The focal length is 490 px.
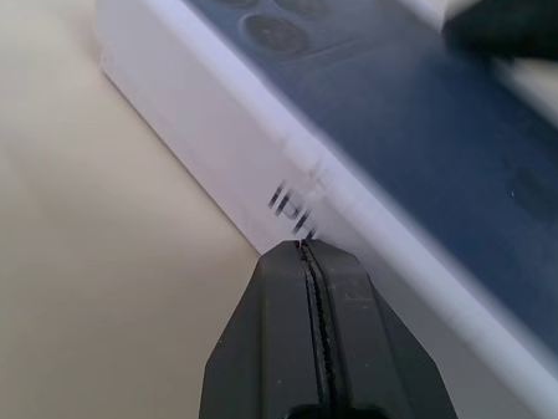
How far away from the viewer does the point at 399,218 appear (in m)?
0.088

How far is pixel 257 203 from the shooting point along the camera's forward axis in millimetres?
108

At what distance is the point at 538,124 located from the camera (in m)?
0.144

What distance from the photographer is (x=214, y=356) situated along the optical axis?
6.6cm

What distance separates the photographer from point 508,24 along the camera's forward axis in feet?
0.435

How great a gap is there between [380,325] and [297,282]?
13mm

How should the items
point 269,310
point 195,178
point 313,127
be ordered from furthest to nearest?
point 195,178 > point 313,127 > point 269,310

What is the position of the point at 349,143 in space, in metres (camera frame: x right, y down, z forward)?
(0.014, -0.013, 0.096)

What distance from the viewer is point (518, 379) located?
77 mm

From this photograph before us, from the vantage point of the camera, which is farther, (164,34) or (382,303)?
(164,34)

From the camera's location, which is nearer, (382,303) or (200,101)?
(382,303)

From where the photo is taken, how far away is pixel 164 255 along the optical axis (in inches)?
4.62

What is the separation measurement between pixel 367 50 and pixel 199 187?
5.7cm

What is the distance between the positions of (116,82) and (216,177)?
0.049 metres

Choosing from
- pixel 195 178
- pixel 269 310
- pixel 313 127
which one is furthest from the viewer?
pixel 195 178

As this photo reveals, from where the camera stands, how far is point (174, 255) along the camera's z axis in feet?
0.387

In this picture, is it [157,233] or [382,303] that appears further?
[157,233]

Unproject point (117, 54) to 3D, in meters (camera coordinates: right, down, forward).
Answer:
(-0.044, -0.043, 0.132)

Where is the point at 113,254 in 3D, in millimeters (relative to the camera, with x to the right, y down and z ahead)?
(-39, 11, 115)

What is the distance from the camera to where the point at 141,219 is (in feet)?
0.398

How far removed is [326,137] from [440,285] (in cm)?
3.4

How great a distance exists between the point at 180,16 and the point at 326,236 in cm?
5.7

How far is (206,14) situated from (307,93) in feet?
0.098
